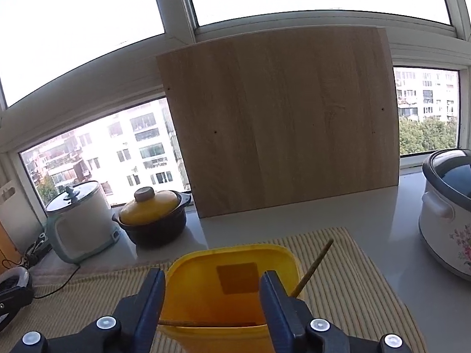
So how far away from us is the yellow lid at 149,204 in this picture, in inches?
Around 22.6 inches

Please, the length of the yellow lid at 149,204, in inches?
Around 5.6 inches

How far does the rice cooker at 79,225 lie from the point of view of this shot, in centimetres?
Around 57.3 centimetres

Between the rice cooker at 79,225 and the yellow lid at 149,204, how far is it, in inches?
Around 7.3 inches

